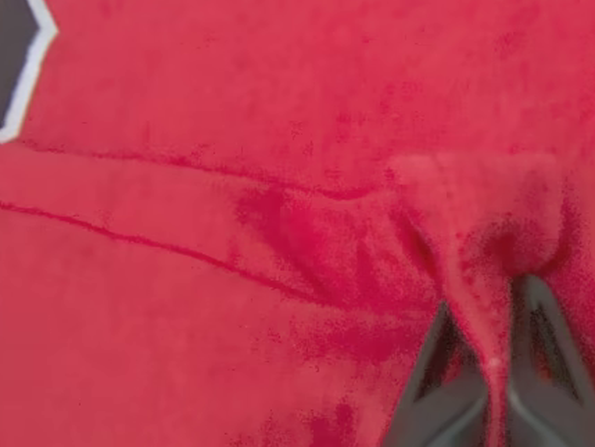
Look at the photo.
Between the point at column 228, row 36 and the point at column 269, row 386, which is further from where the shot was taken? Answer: The point at column 228, row 36 is further.
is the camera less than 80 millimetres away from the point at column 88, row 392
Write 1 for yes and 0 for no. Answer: 0
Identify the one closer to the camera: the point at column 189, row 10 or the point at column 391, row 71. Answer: The point at column 391, row 71 is closest.
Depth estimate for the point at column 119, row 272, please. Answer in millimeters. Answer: About 130 millimetres from the camera.
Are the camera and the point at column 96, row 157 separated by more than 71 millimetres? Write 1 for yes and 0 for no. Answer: 1
